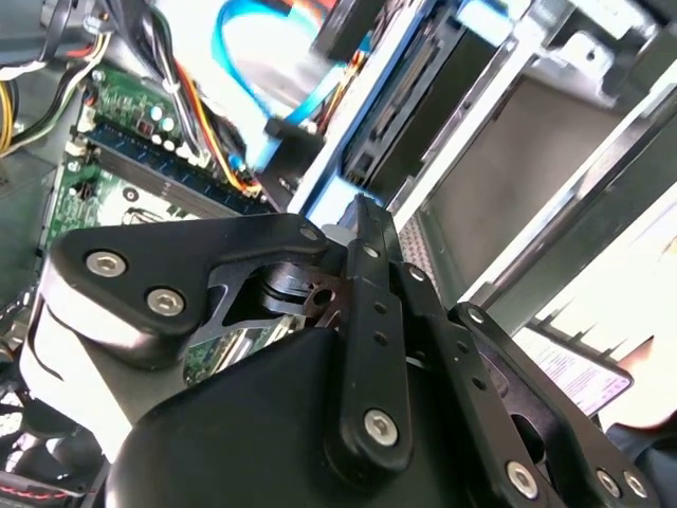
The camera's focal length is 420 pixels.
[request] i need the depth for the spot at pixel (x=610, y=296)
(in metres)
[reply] 0.375 m.
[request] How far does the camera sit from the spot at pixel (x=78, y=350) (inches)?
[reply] 2.6 in.
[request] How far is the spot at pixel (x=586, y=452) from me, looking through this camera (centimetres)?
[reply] 8.4 cm.
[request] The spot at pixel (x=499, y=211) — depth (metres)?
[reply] 0.221 m.
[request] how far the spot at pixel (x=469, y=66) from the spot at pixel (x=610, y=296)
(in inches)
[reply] 12.8 in.
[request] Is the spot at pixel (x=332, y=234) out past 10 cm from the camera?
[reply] Yes.
